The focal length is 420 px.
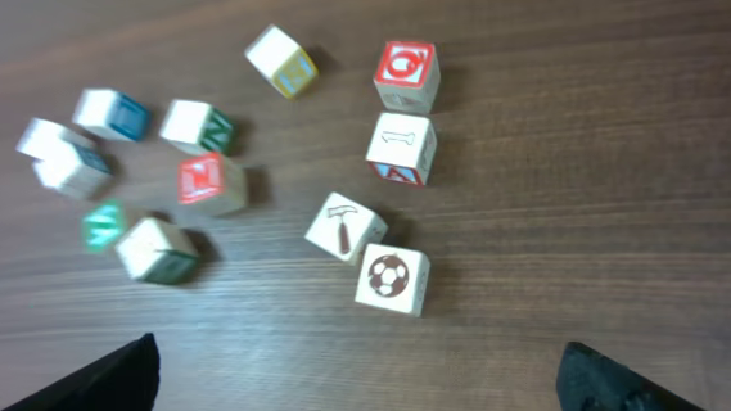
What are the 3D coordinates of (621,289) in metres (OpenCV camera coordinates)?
(0.126, 0.042, 0.206)

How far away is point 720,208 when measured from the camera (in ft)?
0.673

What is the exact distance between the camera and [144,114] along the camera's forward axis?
334 mm

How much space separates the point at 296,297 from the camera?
25.3 cm

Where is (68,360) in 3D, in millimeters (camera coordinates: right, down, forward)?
(-209, 109, 286)

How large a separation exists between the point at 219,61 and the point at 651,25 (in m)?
0.301

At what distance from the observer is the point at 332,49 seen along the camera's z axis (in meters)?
0.306

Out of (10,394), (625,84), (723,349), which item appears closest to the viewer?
(723,349)

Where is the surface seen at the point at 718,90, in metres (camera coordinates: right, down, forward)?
(0.187, -0.061, 0.223)

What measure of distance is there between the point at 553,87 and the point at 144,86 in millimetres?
320

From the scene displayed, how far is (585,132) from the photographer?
0.772 feet

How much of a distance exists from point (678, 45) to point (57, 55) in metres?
0.513

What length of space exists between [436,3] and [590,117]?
0.133 meters

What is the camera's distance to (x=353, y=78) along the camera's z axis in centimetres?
29.2

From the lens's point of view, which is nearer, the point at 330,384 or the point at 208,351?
the point at 330,384

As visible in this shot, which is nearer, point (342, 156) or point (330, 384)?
point (330, 384)

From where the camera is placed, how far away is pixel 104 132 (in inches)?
12.69

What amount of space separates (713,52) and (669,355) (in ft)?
0.542

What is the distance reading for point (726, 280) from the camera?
0.195m

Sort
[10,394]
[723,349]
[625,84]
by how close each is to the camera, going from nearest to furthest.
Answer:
[723,349] < [625,84] < [10,394]

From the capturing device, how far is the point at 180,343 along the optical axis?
0.868 ft

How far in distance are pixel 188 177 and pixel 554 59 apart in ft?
0.790
